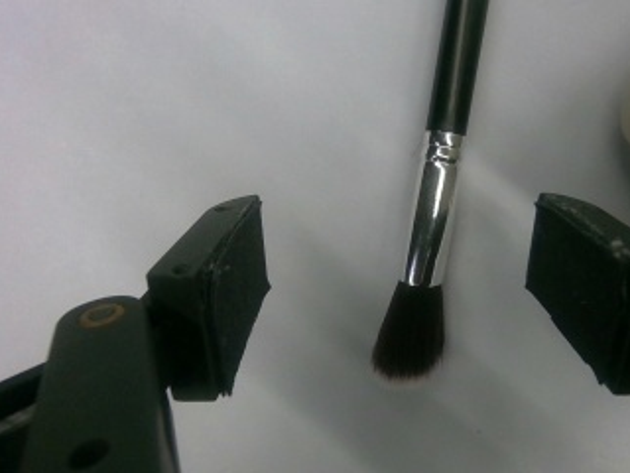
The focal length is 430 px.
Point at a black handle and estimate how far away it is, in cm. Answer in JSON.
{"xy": [461, 44], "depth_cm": 11.9}
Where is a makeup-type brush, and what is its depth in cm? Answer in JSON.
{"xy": [410, 339], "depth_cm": 13.0}
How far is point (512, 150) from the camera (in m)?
0.13
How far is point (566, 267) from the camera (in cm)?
9.2
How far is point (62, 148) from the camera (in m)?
0.15
